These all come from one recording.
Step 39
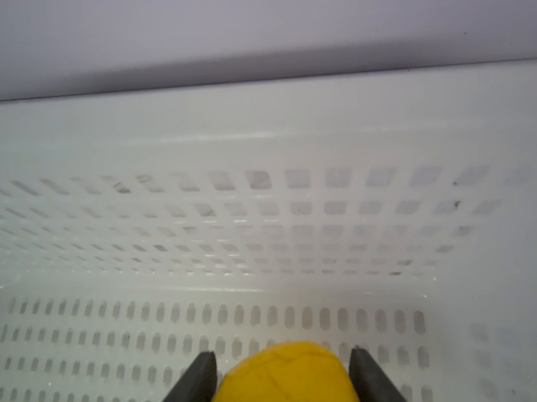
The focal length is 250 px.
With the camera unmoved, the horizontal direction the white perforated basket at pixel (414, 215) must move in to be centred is left.
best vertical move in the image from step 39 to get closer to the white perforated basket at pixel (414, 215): up
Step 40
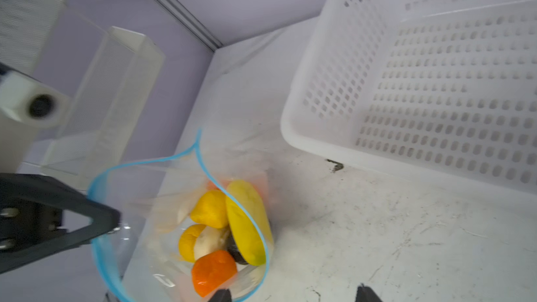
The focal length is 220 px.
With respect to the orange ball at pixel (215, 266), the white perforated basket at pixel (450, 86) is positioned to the right in the frame.
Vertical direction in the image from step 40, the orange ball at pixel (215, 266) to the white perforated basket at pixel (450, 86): up.
